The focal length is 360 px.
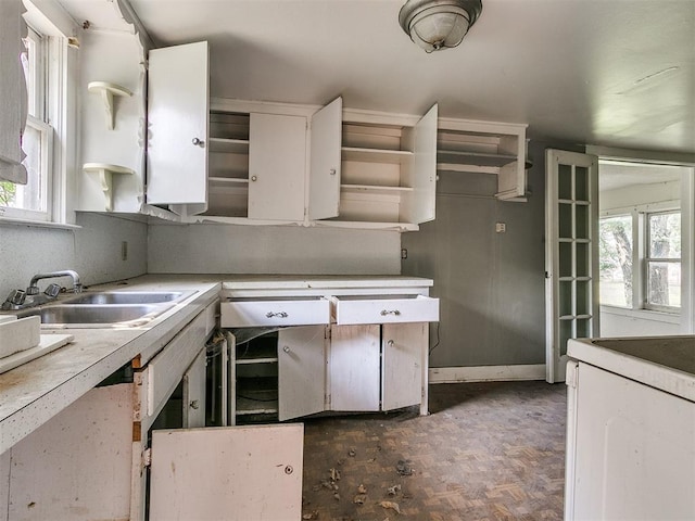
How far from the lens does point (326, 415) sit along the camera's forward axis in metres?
2.20

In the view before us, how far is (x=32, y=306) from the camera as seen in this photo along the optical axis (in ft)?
3.51

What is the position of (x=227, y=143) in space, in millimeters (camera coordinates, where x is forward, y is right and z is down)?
(2357, -795, -774)

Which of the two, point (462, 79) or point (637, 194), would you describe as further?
point (637, 194)

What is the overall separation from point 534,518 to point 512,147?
236 cm

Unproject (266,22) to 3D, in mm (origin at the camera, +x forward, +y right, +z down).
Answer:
(1533, -349, -1027)

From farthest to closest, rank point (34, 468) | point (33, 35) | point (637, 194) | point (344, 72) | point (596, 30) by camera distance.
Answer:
point (637, 194) > point (344, 72) > point (596, 30) > point (33, 35) > point (34, 468)

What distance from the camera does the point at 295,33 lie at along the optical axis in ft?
5.28

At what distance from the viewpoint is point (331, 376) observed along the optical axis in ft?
6.82

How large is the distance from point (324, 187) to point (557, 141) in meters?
2.20

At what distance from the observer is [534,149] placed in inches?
121

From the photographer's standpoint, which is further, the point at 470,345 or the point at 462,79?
the point at 470,345

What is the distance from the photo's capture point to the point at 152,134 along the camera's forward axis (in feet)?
5.37

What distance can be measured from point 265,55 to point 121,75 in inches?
26.2

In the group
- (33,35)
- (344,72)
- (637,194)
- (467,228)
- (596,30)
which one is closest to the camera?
(33,35)

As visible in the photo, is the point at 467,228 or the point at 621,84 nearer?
the point at 621,84

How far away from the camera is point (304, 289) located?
204cm

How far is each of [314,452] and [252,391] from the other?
0.61 m

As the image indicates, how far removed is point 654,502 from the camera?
689 millimetres

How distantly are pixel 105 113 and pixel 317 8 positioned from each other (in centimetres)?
99

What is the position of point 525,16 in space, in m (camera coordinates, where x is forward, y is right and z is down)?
(1.46, 0.73, -1.00)

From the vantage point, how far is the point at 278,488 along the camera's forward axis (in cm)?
89

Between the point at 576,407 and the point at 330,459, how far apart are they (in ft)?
4.06
